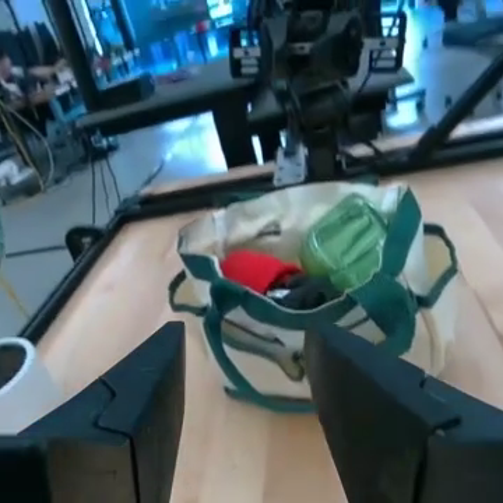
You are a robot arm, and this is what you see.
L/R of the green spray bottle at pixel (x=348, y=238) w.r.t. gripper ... Right.
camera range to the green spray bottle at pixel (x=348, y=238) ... 31.9 cm.
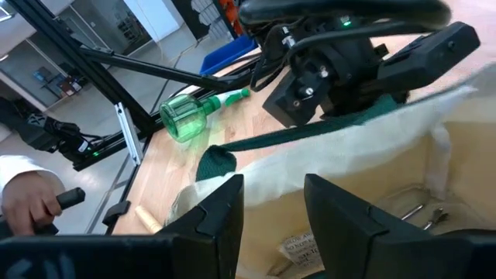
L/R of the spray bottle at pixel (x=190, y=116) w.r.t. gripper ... Left.
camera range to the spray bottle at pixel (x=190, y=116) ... 47.7 cm.
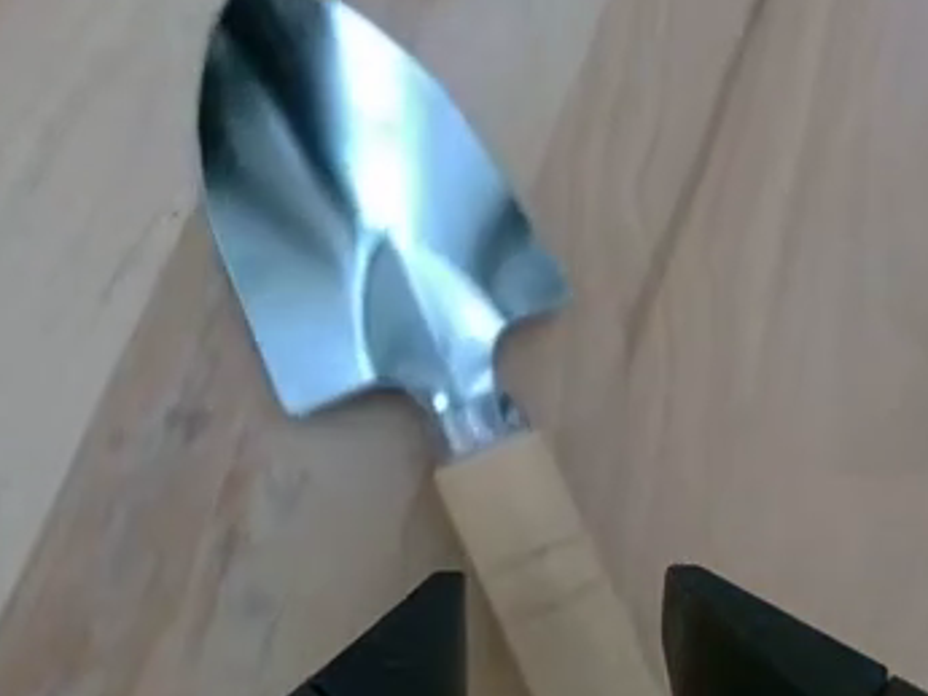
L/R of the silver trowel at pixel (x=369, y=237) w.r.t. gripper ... Left.
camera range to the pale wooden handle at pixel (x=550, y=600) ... 12.7 cm.
